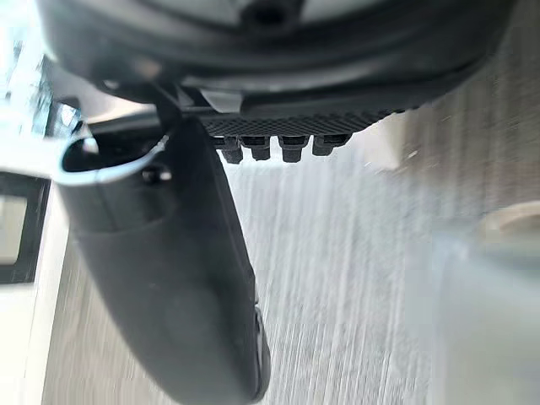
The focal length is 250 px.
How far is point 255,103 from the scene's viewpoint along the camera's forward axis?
57 mm

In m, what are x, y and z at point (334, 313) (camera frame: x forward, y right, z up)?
(0.618, 0.148, -0.262)

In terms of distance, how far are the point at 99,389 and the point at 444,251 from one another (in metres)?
1.397

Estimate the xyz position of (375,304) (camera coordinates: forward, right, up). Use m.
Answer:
(0.574, 0.229, -0.223)

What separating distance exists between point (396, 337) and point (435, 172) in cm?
36.4

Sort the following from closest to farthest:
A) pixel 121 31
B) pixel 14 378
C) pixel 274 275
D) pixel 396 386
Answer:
1. pixel 121 31
2. pixel 396 386
3. pixel 274 275
4. pixel 14 378

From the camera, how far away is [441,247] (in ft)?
1.719

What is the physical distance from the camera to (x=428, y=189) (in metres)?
0.552

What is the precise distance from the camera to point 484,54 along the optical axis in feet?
0.174

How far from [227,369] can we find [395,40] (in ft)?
0.264

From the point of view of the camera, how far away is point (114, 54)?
47 millimetres

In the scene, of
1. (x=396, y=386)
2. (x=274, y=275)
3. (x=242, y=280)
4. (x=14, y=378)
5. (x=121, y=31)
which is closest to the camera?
(x=121, y=31)

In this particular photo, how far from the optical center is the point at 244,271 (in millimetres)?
65

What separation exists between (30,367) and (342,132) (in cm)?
185.8

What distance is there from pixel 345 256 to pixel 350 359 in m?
0.232

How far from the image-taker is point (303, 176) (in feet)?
2.328

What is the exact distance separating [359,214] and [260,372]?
582 millimetres

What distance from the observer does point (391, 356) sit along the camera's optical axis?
544mm

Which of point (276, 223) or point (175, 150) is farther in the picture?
point (276, 223)

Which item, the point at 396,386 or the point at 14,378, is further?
the point at 14,378

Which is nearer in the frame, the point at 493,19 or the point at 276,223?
the point at 493,19

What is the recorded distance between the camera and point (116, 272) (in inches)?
1.88

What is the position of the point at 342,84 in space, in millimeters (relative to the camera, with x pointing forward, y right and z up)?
(49, 13, 23)
